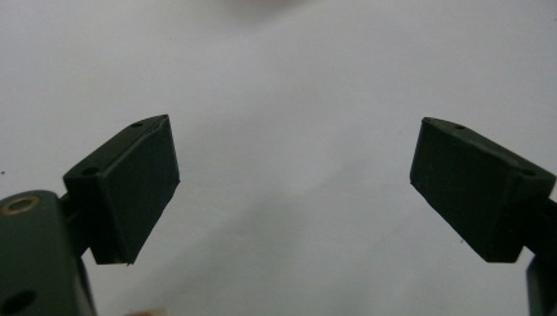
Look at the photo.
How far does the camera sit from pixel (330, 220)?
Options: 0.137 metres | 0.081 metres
0.137 metres

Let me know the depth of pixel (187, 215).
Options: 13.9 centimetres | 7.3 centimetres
13.9 centimetres

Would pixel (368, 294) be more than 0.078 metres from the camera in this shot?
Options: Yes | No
Yes

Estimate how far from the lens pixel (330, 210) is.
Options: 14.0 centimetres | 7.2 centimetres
14.0 centimetres

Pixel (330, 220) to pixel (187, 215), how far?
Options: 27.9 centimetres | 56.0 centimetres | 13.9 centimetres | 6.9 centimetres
6.9 centimetres

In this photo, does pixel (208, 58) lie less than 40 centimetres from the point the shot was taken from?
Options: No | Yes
Yes

